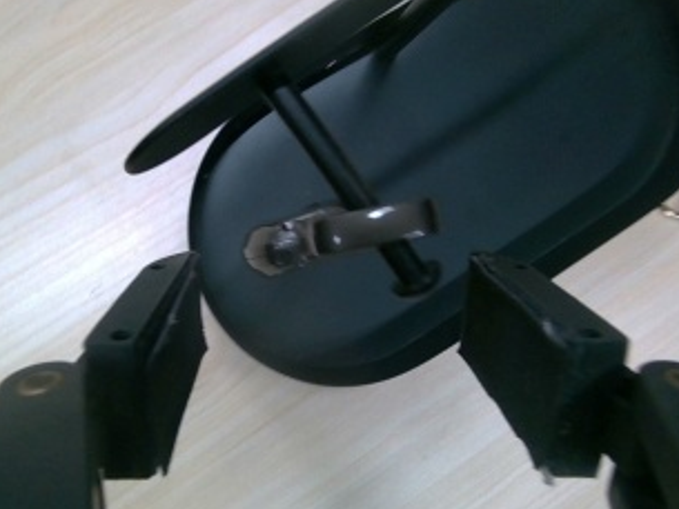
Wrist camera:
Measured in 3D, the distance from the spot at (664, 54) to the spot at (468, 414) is 228 mm.
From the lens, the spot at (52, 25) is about 225 mm away.
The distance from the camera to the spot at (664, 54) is 288 mm.
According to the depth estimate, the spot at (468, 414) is 279 mm from the camera.
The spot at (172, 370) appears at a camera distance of 80 mm.
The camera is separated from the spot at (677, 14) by 278 mm.
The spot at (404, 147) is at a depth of 262 mm.
